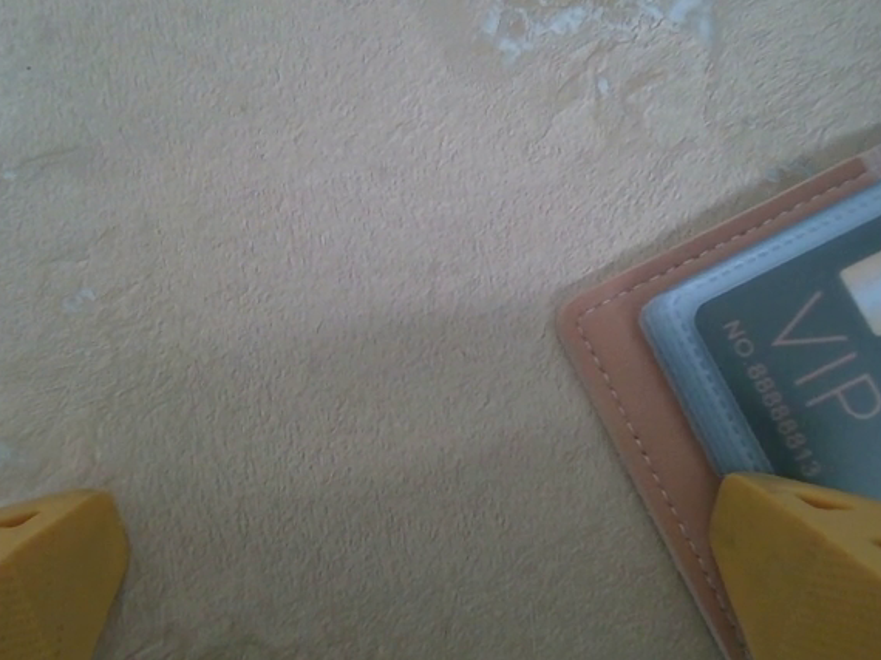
(1) From the wrist camera view, is the wallet on the gripper's left side? Reply YES or NO.
Solution: NO
(2) depth of the wallet
Round it.
Solution: approx. 10 centimeters
